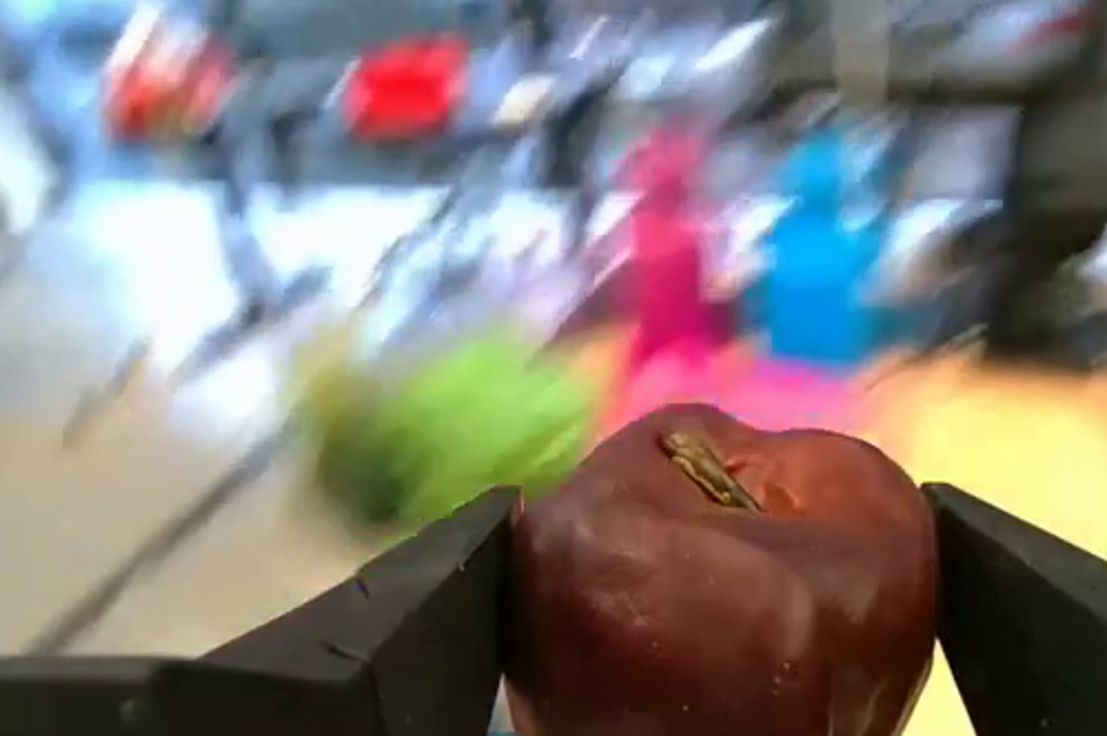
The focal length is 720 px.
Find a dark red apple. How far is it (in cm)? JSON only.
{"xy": [719, 573], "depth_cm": 7.9}
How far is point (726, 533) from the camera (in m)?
0.083
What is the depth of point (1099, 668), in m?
0.065
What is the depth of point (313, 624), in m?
0.064
